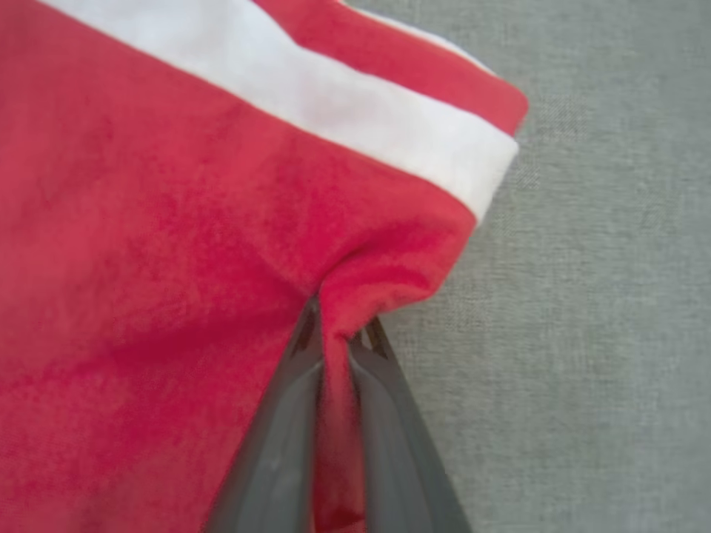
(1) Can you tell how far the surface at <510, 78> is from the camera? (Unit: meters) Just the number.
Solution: 0.121
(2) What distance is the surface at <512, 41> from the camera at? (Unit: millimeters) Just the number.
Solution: 124
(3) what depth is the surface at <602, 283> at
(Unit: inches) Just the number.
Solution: 4.4
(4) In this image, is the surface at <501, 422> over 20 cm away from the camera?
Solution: No
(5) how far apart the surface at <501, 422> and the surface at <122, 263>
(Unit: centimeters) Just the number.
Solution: 11.8
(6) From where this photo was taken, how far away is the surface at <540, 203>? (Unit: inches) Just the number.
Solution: 4.5
